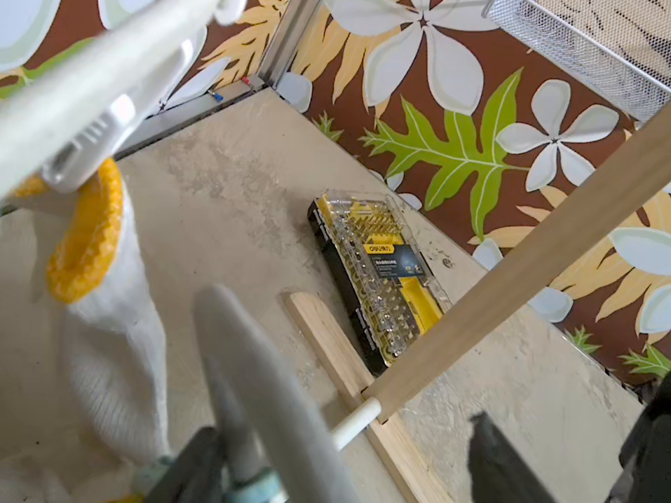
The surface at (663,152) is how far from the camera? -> Around 21.0 centimeters.
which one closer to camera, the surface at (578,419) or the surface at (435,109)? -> Closer: the surface at (578,419)
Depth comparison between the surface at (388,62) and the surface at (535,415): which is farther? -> It's the surface at (388,62).
